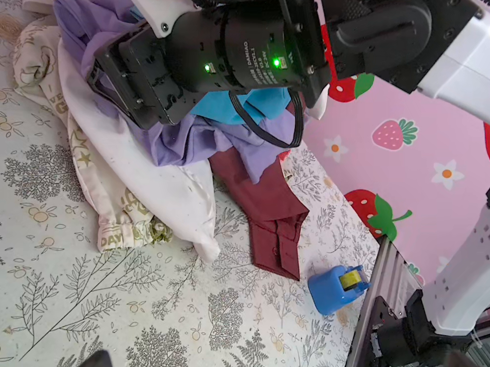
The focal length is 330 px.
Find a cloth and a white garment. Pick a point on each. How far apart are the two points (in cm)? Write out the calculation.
Cloth: pixel (129, 227), depth ≈ 33.7 cm
White garment: pixel (175, 190), depth ≈ 35.5 cm
Gap in the image plane ≈ 5.3 cm
Depth gap = 35.5 - 33.7 = 1.8 cm
Total distance = sqrt(gap in the image plane^2 + depth gap^2) = sqrt(5.3^2 + 1.8^2) = 5.6 cm
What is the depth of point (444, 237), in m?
0.757
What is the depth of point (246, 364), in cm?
38.0
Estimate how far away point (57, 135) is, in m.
0.361
